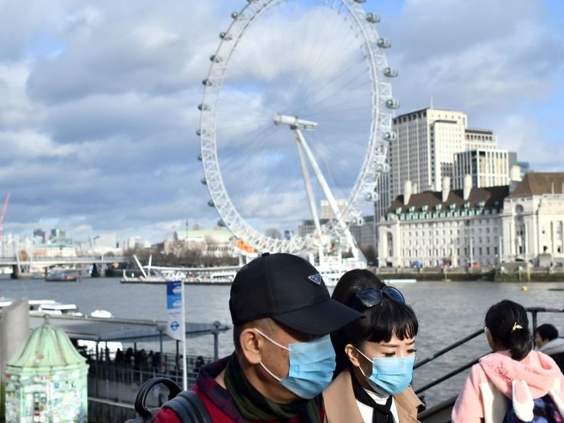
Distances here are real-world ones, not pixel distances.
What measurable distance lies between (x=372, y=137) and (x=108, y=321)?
92.3 ft

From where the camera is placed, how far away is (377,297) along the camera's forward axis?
275cm

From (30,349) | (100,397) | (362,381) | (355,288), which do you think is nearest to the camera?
(362,381)

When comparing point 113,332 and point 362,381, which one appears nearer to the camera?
point 362,381

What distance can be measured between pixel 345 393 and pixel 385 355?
22 centimetres

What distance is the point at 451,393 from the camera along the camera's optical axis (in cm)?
1730

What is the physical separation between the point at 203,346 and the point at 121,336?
8.44m

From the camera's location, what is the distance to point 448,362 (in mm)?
22347

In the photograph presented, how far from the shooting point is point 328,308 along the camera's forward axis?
1973 mm

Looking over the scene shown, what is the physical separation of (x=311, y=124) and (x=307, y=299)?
160 ft

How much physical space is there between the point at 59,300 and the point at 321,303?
2726 inches

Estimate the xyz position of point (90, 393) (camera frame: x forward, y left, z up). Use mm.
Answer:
(21306, 5166, -4921)

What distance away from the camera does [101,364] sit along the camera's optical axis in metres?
21.8

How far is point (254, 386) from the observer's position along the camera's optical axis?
195 cm

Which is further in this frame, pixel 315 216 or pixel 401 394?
pixel 315 216

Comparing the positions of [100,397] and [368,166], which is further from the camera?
[368,166]

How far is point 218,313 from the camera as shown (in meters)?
49.1

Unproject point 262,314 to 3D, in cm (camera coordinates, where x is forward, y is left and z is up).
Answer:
(194, 5, -25)

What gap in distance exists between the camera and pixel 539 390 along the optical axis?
3.60m

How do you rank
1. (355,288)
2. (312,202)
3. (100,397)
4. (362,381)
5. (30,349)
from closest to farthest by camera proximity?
(362,381) → (355,288) → (30,349) → (100,397) → (312,202)

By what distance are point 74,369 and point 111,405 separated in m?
6.82

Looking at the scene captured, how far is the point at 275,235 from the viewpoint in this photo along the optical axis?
64.1 meters

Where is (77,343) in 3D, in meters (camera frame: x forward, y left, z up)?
(23.42, 6.06, -3.91)
